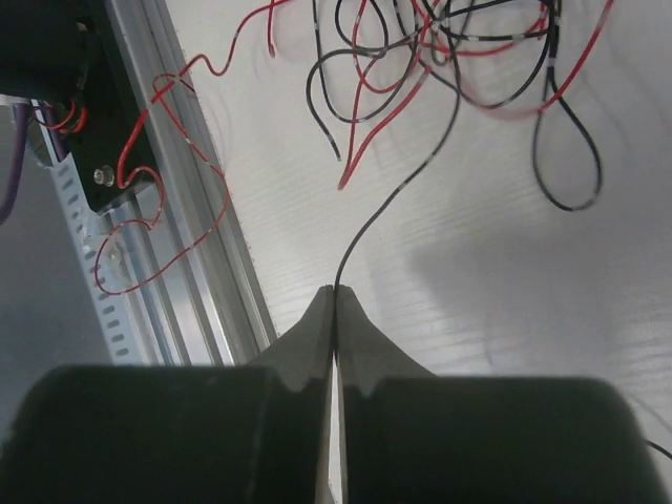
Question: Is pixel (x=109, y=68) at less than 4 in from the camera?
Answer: No.

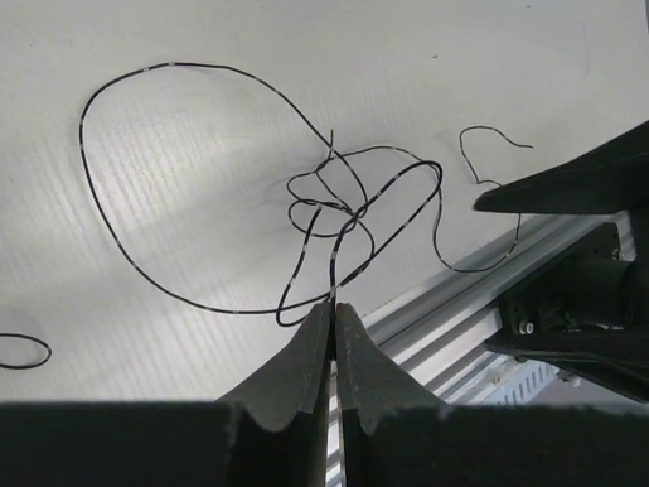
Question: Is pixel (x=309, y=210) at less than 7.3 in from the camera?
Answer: No.

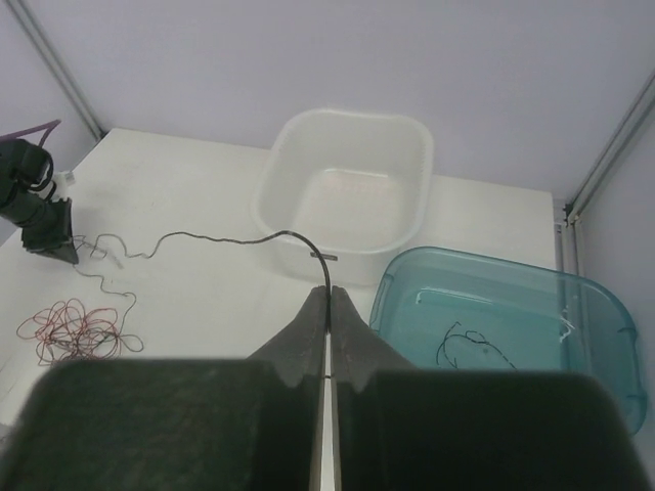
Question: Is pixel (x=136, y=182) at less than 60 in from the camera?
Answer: Yes.

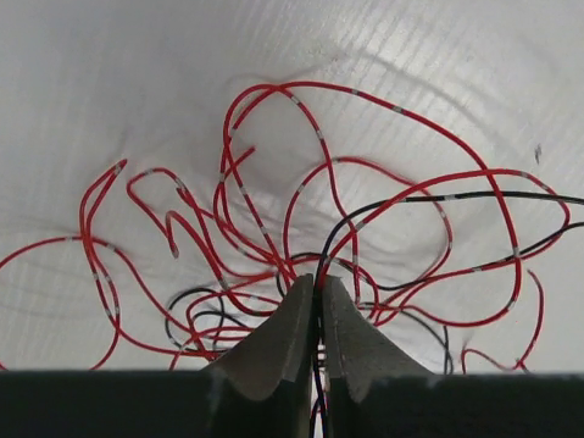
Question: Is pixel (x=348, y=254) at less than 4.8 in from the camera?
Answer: No.

